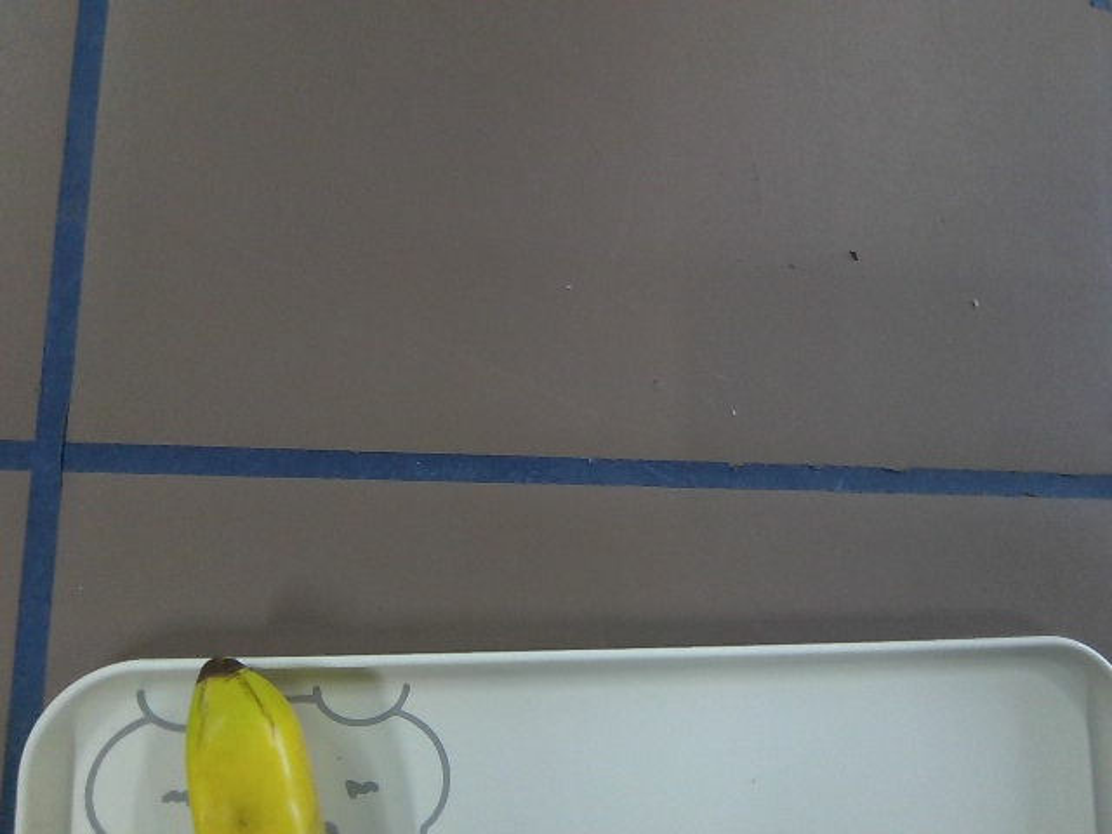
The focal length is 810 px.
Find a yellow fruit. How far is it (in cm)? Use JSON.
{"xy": [249, 772], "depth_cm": 22.8}
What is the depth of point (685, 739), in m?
0.28
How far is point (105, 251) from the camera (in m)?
0.28
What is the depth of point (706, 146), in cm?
31.0
